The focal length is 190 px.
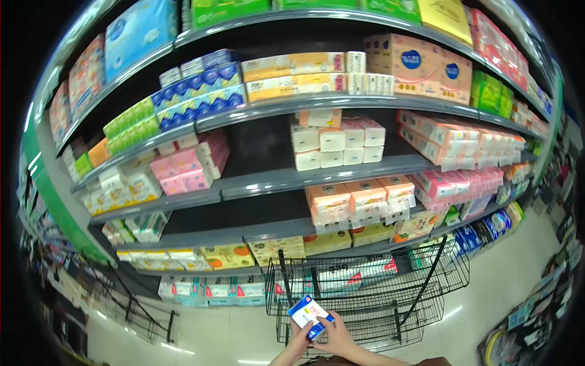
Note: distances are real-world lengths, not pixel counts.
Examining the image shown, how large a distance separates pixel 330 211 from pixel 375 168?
282 mm

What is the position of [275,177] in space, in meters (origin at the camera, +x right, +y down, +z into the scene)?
(-0.102, -0.072, 0.714)

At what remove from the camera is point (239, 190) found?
68.2 cm

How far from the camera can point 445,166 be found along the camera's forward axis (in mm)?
653

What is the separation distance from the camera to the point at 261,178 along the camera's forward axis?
707 millimetres

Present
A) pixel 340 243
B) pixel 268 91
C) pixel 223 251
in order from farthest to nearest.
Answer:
pixel 340 243 → pixel 223 251 → pixel 268 91

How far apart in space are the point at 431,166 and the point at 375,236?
0.58 metres

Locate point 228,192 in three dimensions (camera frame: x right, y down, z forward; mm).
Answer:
(-282, -14, 678)

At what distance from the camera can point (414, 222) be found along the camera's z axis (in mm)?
1093

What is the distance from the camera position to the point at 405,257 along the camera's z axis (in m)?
1.61

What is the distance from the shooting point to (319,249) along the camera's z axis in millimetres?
1113

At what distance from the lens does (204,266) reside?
1055 millimetres

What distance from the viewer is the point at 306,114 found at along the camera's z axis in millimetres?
615

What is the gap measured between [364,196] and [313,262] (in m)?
0.91

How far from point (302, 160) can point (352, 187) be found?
0.28m

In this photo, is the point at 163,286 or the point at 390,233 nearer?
the point at 390,233

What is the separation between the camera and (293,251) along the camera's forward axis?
1032 mm

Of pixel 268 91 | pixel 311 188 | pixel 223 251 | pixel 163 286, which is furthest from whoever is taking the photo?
pixel 163 286

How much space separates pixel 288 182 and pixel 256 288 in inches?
45.13

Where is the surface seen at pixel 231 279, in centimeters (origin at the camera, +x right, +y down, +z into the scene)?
(-62.8, 74.0, 147.2)

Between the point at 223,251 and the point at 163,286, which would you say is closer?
the point at 223,251

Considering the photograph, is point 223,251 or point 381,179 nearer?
point 381,179

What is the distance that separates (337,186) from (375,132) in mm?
299
